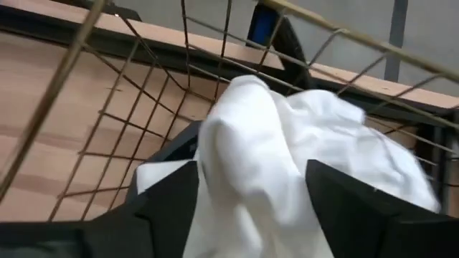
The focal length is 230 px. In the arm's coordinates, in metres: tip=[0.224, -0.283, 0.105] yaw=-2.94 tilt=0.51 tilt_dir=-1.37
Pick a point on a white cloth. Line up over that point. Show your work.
White cloth: at (287, 158)
Spot straight below the gripper: (256, 168)
Offset right in the picture ≈ 0.015 m
Offset up in the picture ≈ 0.005 m
Picture right, in the arm's axes = (cos(yaw), sin(yaw)) = (cos(-2.94), sin(-2.94)) = (-0.980, -0.200)
Picture up, in the arm's axes = (-sin(yaw), cos(yaw)) = (0.200, -0.980)
Move = offset right × picture right + offset up × picture up = 0.015 × (-0.980, -0.200) + 0.005 × (0.200, -0.980) = (-0.014, -0.008) m
New position = tip + move = (0.224, -0.283) + (-0.014, -0.008) = (0.210, -0.291) m
Distance to move = √((-0.014)² + (-0.008)²) = 0.016 m
Lined up before moving (within 0.02 m)? 0.016 < 0.02, so yes
